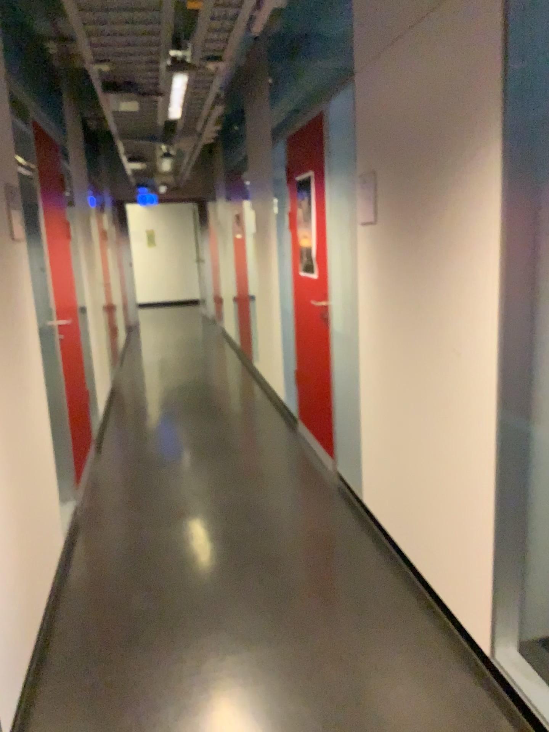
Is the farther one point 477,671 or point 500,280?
point 477,671

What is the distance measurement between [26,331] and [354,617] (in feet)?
5.60

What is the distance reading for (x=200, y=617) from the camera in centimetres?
244

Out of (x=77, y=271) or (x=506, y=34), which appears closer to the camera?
(x=506, y=34)

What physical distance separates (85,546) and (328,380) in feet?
5.35

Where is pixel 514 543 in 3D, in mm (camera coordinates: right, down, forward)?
(764, 586, 1954)

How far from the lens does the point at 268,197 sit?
4.70 m

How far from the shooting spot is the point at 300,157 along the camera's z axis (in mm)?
4000

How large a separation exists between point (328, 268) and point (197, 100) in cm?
134

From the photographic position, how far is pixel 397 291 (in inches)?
99.1

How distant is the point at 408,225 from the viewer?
2.34 meters

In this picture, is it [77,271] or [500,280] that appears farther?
[77,271]

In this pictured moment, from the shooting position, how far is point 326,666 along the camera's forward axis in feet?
6.99

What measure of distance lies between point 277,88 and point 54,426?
3.14 m

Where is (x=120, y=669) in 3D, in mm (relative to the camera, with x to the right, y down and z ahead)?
(-537, 1090, 2164)

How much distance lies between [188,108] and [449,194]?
7.92ft

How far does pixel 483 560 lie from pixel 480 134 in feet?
4.33

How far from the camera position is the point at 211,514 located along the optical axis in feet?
11.0

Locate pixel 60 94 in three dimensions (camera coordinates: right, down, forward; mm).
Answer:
(-1497, -1850, 4336)

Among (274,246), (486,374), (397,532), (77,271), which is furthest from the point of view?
(274,246)

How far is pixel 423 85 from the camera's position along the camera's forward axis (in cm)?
211

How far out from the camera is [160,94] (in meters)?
3.26

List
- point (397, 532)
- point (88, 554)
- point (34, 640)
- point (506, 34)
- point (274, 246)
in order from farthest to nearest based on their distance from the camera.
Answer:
point (274, 246), point (88, 554), point (397, 532), point (34, 640), point (506, 34)
